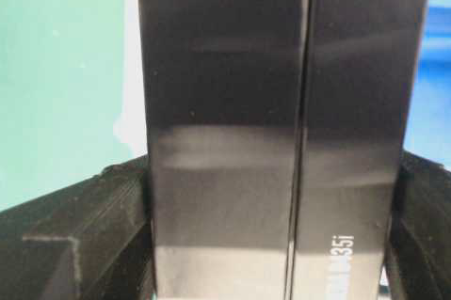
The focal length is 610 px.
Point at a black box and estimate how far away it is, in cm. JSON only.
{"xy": [279, 138], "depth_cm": 11.6}
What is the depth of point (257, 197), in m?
0.122
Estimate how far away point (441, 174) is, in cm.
12.3
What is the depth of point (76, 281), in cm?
9.0
